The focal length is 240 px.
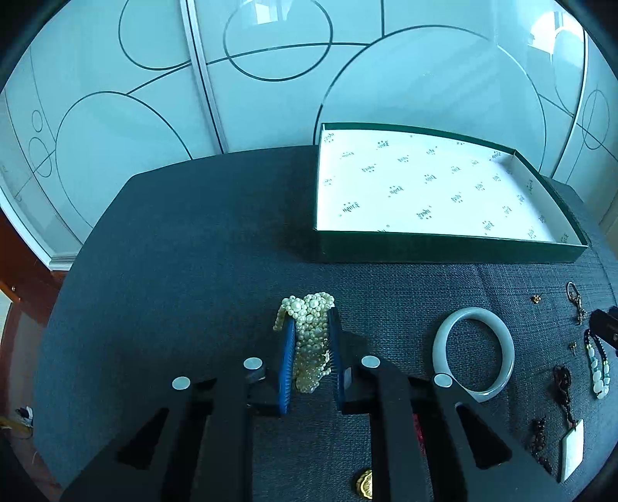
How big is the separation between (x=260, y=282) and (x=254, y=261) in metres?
0.022

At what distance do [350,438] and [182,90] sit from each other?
0.458 metres

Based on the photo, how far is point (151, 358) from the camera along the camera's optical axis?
0.459ft

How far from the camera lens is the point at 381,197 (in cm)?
22.7

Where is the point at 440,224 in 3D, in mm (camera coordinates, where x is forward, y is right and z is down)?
(200, 122, -32)

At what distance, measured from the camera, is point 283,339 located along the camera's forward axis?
92 millimetres

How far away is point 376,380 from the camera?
67mm

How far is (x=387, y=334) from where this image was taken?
0.476 feet

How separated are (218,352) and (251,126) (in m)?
0.329

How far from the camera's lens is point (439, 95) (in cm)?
25.7

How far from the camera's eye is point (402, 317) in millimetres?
152

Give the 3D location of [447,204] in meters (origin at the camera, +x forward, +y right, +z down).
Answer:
(0.218, 0.144, -0.058)

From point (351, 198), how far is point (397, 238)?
0.089m

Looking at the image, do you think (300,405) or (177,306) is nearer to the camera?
(300,405)

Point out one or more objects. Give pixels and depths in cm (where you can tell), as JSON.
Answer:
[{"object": "green tray", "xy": [443, 247], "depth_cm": 15.7}, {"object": "dark fabric-covered desk", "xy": [192, 251], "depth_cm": 20.3}, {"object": "pale jade bangle", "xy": [473, 353]}]

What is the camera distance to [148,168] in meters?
0.367

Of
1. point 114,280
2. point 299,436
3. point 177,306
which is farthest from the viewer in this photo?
point 114,280

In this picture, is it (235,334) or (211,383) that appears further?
(235,334)
